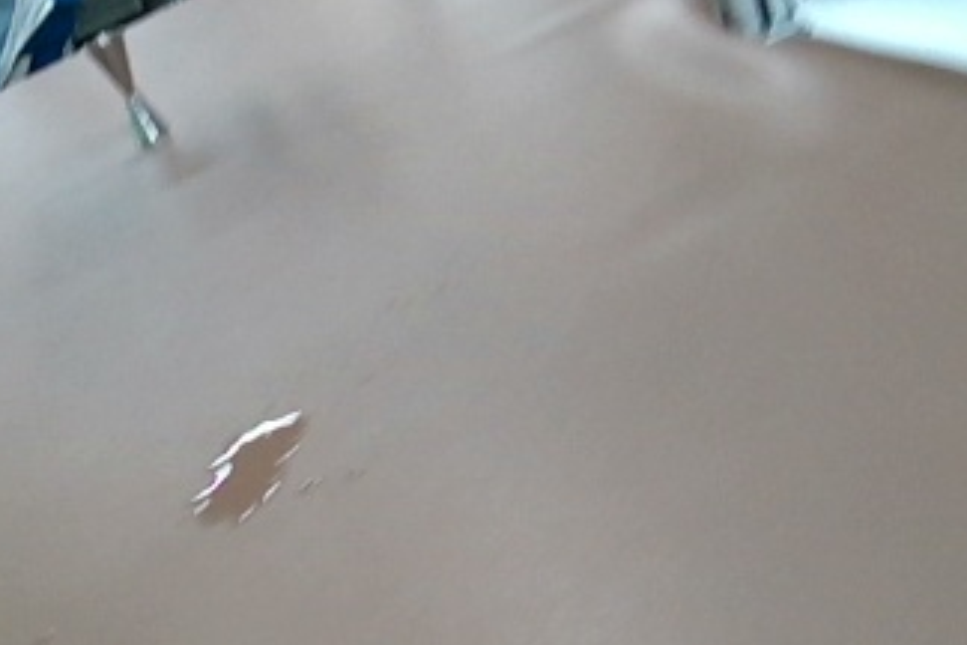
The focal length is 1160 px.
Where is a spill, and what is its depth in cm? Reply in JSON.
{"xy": [252, 470], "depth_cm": 64.3}
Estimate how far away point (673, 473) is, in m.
0.51
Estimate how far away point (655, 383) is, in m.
0.56
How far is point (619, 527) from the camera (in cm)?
49.3
